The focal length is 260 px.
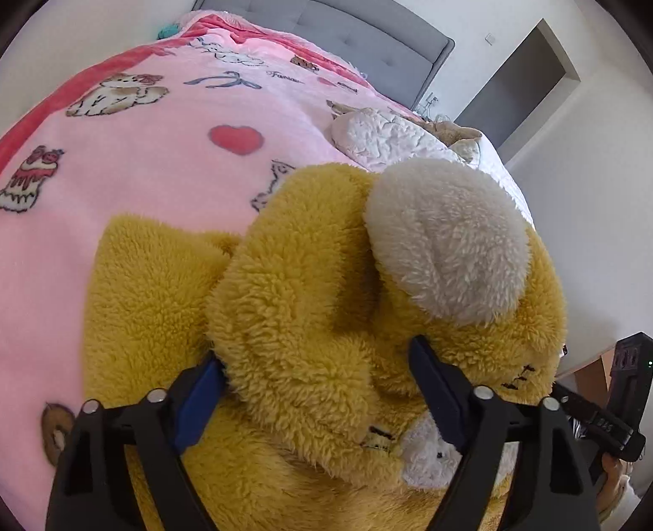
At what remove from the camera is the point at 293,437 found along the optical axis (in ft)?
0.283

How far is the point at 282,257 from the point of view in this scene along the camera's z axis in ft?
0.316

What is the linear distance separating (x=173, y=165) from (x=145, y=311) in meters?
0.217

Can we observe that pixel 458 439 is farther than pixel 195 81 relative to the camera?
No

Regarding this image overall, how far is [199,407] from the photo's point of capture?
0.068 m

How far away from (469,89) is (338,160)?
1.936 m

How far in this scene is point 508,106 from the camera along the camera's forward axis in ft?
6.485

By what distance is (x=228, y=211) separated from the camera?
0.245 m

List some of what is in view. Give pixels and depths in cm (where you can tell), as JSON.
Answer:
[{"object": "pink blanket", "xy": [136, 170], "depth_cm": 21.4}, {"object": "dark doorway", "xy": [521, 80]}, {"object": "mustard-yellow fluffy garment", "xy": [293, 296]}, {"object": "grey headboard", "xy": [348, 30]}]

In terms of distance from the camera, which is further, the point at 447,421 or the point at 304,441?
the point at 304,441

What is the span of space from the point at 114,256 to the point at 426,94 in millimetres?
2102

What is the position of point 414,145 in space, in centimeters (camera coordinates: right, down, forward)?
(15.9, -22.0, 42.0)

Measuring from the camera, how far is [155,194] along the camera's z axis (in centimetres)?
21.1

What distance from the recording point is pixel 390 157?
1.428ft

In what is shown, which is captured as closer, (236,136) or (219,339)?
(219,339)

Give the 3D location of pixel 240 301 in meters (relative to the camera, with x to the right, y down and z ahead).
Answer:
(-0.031, 0.013, 0.092)

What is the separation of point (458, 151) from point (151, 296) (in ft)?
1.823

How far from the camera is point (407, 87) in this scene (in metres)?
1.342
